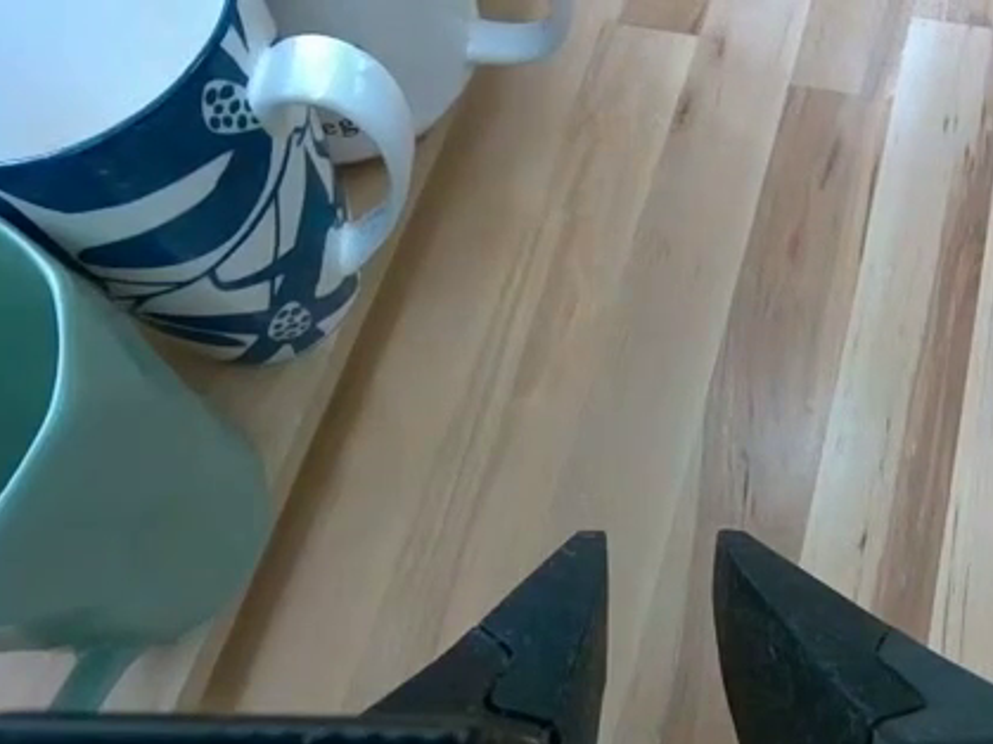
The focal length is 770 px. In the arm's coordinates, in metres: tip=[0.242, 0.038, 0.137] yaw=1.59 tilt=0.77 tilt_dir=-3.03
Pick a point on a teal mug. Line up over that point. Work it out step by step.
Teal mug: pixel (1, 427)
Going straight down, the gripper lands at: (675, 679)
Gap right in the picture ≈ -0.176 m
Gap up in the picture ≈ 0.056 m
Picture right, in the arm's axes = (cos(yaw), sin(yaw)) = (cos(1.59), sin(1.59)) = (-0.019, 1.000)
Picture up, in the arm's axes = (-sin(yaw), cos(yaw)) = (-1.000, -0.019)
Move = gap right × picture right + gap up × picture up = -0.176 × (-0.019, 1.000) + 0.056 × (-1.000, -0.019) = (-0.053, -0.177) m
Goal = tip + move = (0.242, 0.038) + (-0.053, -0.177) = (0.189, -0.139) m
Length of the move = √((-0.053)² + (-0.177)²) = 0.185 m
Lined up before the move (within 0.02 m)? 0.185 ≥ 0.02, so no
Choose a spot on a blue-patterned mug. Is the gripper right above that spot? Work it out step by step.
Blue-patterned mug: pixel (98, 164)
Going straight down, the gripper lands at: (675, 679)
Gap right in the picture ≈ -0.110 m
Gap up in the picture ≈ 0.083 m
Picture right, in the arm's axes = (cos(yaw), sin(yaw)) = (cos(1.59), sin(1.59)) = (-0.019, 1.000)
Picture up, in the arm's axes = (-sin(yaw), cos(yaw)) = (-1.000, -0.019)
Move = gap right × picture right + gap up × picture up = -0.110 × (-0.019, 1.000) + 0.083 × (-1.000, -0.019) = (-0.081, -0.112) m
Goal = tip + move = (0.242, 0.038) + (-0.081, -0.112) = (0.161, -0.074) m
Length of the move = √((-0.081)² + (-0.112)²) = 0.138 m
Lined up (within 0.02 m)? 0.138 ≥ 0.02, so no
